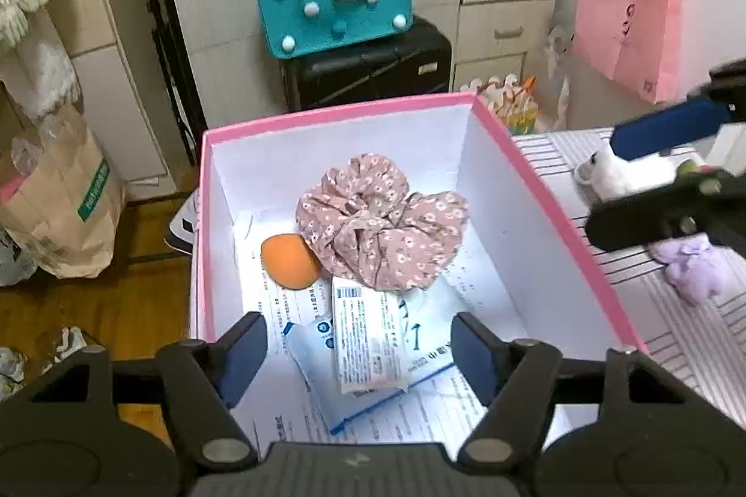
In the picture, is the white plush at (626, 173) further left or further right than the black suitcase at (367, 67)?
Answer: Right.
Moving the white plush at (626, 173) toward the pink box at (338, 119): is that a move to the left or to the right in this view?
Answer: Left.
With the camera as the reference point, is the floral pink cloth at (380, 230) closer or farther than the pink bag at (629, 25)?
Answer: Closer.
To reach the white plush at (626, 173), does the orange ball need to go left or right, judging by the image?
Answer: Right.
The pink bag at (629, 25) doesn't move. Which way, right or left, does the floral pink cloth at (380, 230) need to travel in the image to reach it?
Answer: Right.
